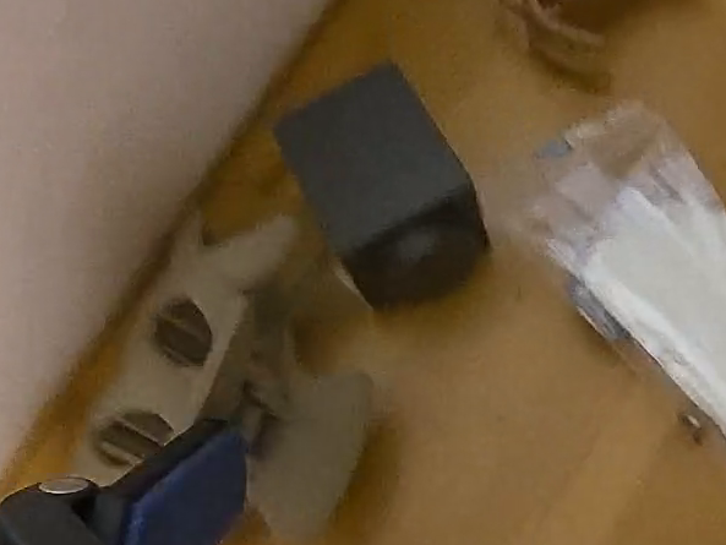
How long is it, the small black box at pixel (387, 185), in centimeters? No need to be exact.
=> 5
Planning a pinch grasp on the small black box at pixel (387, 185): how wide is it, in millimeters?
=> 32
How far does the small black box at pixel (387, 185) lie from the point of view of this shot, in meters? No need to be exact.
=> 0.19
